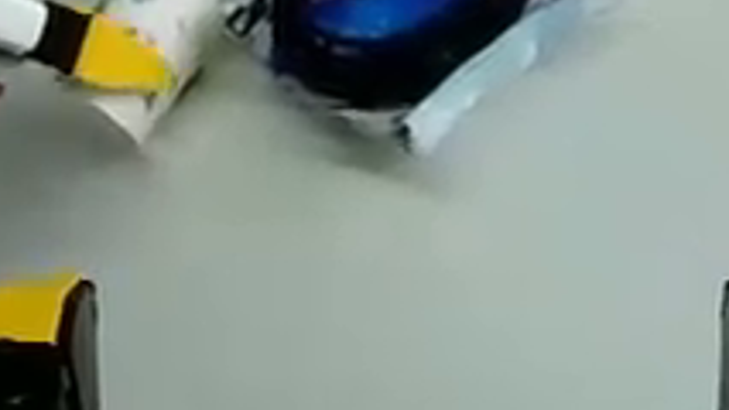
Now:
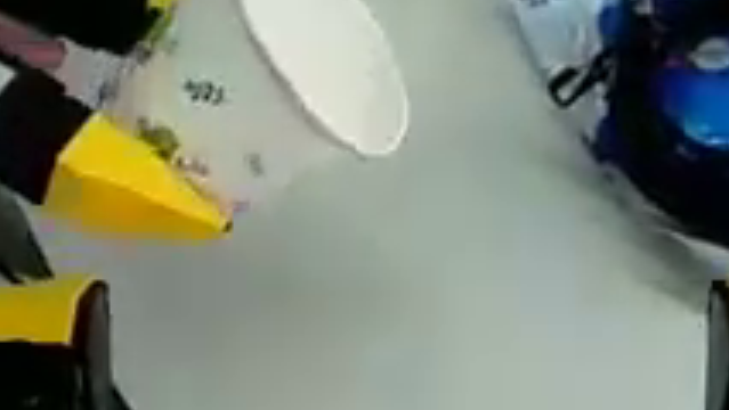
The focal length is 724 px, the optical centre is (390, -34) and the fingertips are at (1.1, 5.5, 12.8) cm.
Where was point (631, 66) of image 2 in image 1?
out of view
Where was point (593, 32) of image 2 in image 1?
out of view
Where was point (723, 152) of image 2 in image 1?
[366, 44]
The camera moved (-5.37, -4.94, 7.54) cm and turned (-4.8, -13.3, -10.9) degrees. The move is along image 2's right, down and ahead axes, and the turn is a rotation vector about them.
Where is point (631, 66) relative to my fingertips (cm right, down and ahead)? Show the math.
Match in image 1: out of view, so can't triangulate
Estimated depth ≈ 23.6 cm
Right of the camera ≈ 8.2 cm
Down from the camera ≈ 3.4 cm
From the fingertips = (right, down, depth) − fingertips = (8.2, 3.4, 23.6) − (1.1, 5.5, 12.8) = (7.1, -2.1, 10.8) cm
Between the fingers? no
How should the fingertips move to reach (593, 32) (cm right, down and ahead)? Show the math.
Match in image 1: out of view, so can't triangulate
Estimated depth ≈ 25.4 cm
Right of the camera ≈ 7.4 cm
Down from the camera ≈ 2.4 cm
From the fingertips = (right, down, depth) − fingertips = (7.4, 2.4, 25.4) − (1.1, 5.5, 12.8) = (6.3, -3.1, 12.6) cm
Between the fingers? no
